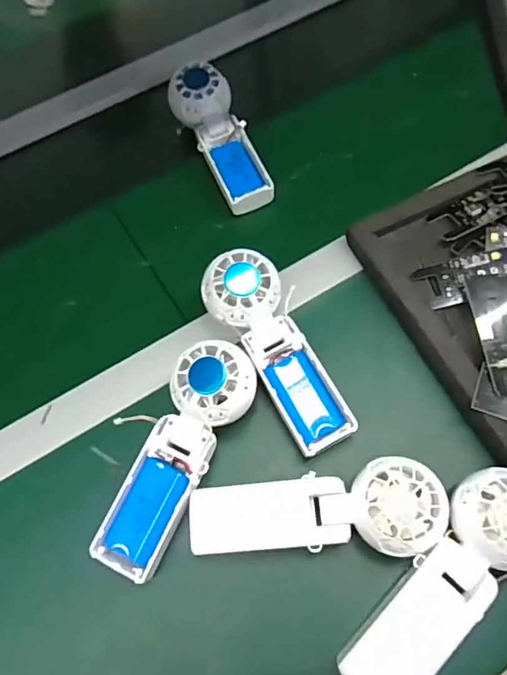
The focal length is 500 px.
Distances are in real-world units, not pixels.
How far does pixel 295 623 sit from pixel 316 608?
0.019m

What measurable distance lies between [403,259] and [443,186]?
90 mm

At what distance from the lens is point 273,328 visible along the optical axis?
40.8cm

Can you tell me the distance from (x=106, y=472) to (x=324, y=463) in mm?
171

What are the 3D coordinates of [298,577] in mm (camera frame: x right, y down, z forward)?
(32, 173, 360)

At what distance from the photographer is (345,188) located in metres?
0.504

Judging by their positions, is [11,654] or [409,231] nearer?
[11,654]

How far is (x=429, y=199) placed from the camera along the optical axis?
1.527 ft

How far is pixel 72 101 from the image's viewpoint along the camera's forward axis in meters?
0.614

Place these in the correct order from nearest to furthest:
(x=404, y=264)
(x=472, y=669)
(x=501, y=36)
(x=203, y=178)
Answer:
(x=501, y=36), (x=472, y=669), (x=404, y=264), (x=203, y=178)

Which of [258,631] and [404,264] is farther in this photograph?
[404,264]

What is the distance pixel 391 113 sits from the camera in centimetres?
53.8

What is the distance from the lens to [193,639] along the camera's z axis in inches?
13.71

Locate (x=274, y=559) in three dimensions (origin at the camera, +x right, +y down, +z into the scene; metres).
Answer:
(0.015, 0.162, 0.364)

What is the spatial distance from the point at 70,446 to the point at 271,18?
54.2cm

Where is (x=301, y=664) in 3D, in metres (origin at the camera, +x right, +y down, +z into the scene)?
(0.033, 0.224, 0.342)

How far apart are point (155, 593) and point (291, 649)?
0.102m

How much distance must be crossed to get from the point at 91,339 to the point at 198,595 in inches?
9.64

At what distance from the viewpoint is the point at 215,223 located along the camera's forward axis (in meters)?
0.502

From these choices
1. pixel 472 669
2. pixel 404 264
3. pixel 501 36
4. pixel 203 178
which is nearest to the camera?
pixel 501 36

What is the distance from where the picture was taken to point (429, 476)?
0.335 m

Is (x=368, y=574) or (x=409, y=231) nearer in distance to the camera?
(x=368, y=574)

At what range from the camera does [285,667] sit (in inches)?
13.47
